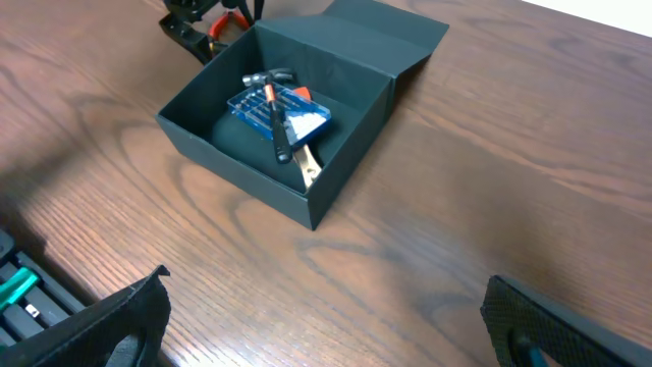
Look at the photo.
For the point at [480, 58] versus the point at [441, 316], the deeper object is the point at [480, 58].
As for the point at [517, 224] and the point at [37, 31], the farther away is the point at [37, 31].
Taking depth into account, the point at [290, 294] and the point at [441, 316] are 14.9 centimeters apart.
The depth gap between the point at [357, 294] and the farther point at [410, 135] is 9.7 centimeters.
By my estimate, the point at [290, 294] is 33.3 centimeters from the camera.
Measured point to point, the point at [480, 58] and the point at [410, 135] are 19.2 centimeters apart.
